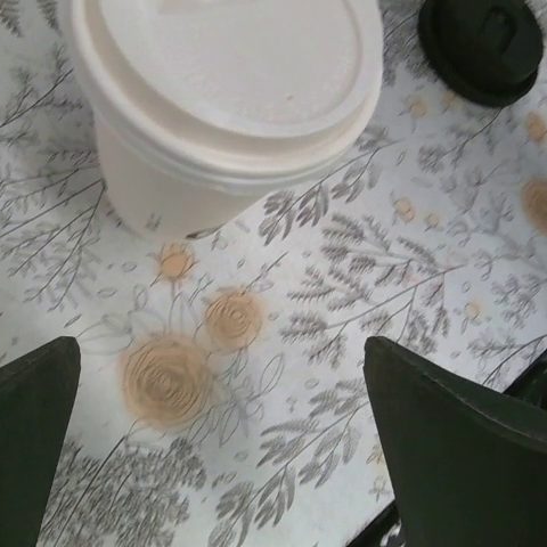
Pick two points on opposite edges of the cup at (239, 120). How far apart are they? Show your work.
Real size ≈ 7.4 cm
Edges: (95, 120), (368, 120)
Size in the image = 368 − 95 = 273 px
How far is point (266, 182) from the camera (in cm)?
12.8
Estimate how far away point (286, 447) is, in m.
0.225
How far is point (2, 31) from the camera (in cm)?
22.9
